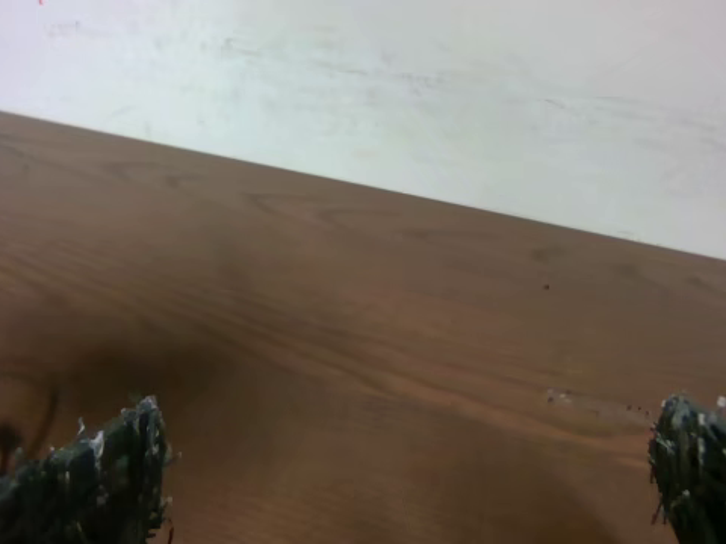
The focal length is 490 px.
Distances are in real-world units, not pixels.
How far is it from the spot at 428,451 over to the spot at 247,482? It's about 10.4 cm.
From where the camera stands, is the spot at 428,451 or the spot at 15,156 closer? The spot at 428,451 is the nearer one.
Give me the range from the camera to the spot at 339,46. That's 57.0 cm.
